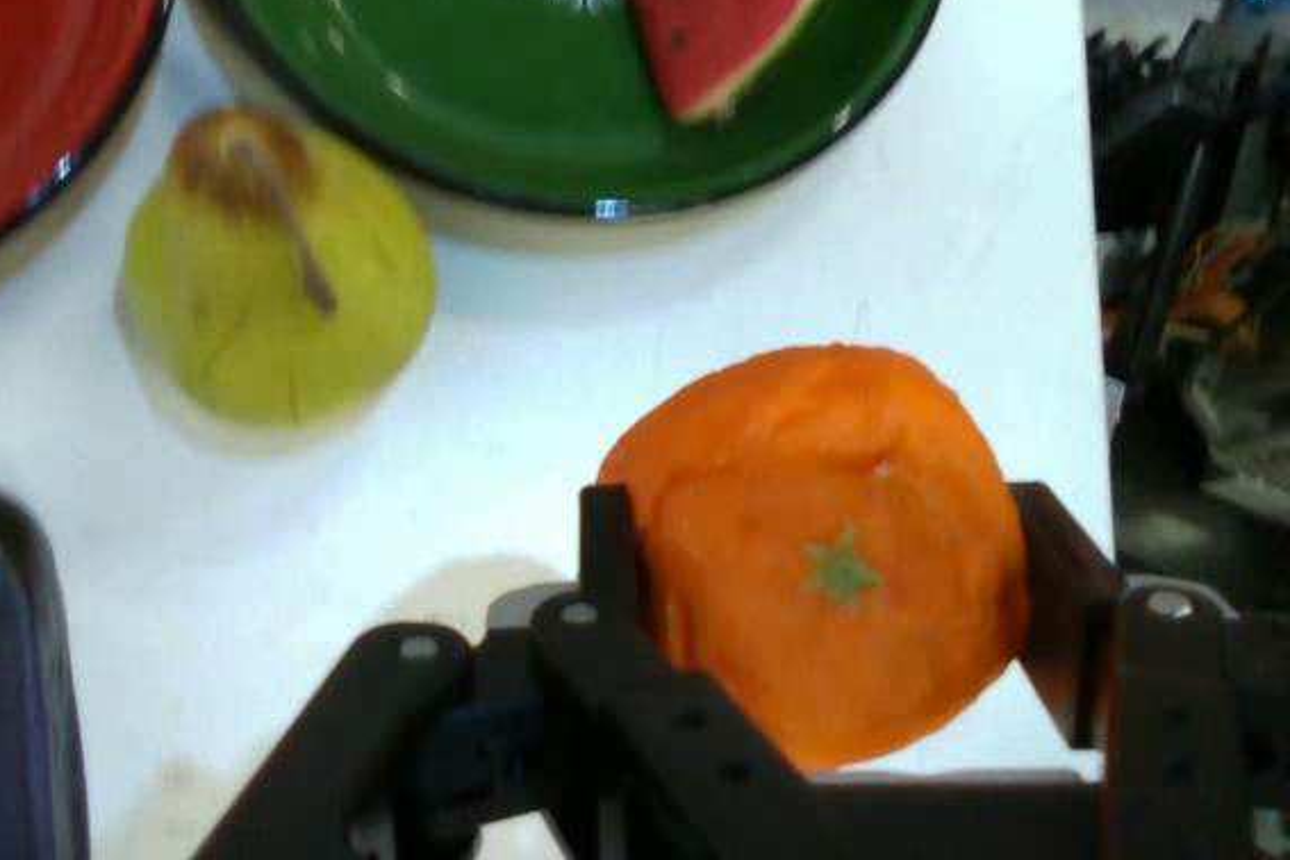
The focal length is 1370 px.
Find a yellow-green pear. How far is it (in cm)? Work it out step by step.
Position in the image: (276, 269)
Edges: (145, 202), (413, 351)
Apparent span = sqrt((413 - 145)^2 + (351 - 202)^2) = 307 px
Actual span: about 7.2 cm
Distance from the camera = focal length * actual span / apparent span = 1370 * 7.2 / 307 = 32.1 cm
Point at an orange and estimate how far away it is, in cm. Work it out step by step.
Position in the image: (827, 519)
Edges: (752, 361), (902, 745)
Apparent span = sqrt((902 - 752)^2 + (745 - 361)^2) = 412 px
Actual span: about 5.1 cm
Distance from the camera = focal length * actual span / apparent span = 1370 * 5.1 / 412 = 17.0 cm
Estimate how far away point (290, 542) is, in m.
0.36
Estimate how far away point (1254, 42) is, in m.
0.77
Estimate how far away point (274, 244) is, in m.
0.30
